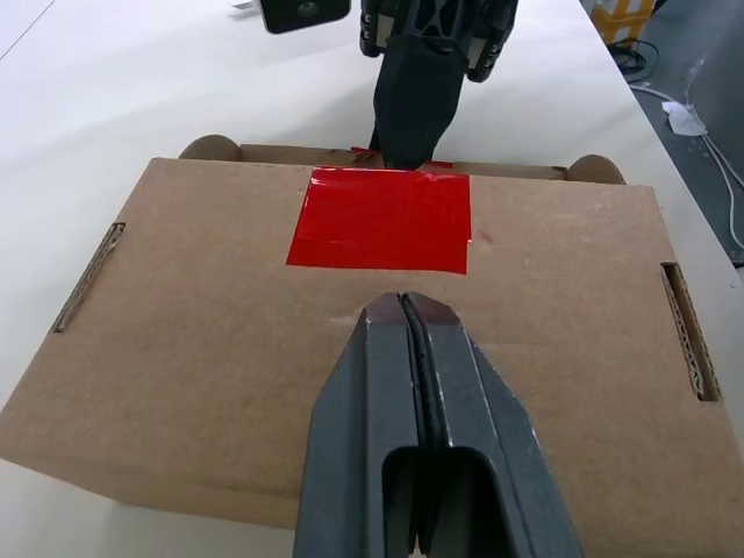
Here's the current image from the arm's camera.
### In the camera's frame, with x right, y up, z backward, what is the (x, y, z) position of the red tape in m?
(-0.002, 0.016, -0.120)

